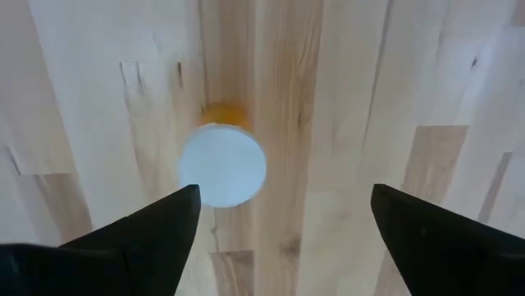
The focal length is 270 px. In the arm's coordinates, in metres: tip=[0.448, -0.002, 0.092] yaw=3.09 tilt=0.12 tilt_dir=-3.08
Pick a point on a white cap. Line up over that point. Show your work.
White cap: pixel (221, 164)
Where the gripper would land: (263, 134)
Offset right in the image: about -0.028 m
Offset up in the image: about 0.004 m
Image right, in the arm's axes = (cos(yaw), sin(yaw)) = (cos(3.09), sin(3.09)) = (-0.999, 0.052)
Image up, in the arm's axes = (-sin(yaw), cos(yaw)) = (-0.052, -0.999)
Move = offset right * image right + offset up * image up = -0.028 * (-0.999, 0.052) + 0.004 * (-0.052, -0.999) = (0.028, -0.005) m
New position = tip + move = (0.448, -0.002) + (0.028, -0.005) = (0.476, -0.007) m
Distance to move = sqrt(0.028^2 + (-0.005)^2) = 0.028 m
Lined up already (within 0.02 m)? 0.028 >= 0.02, so no
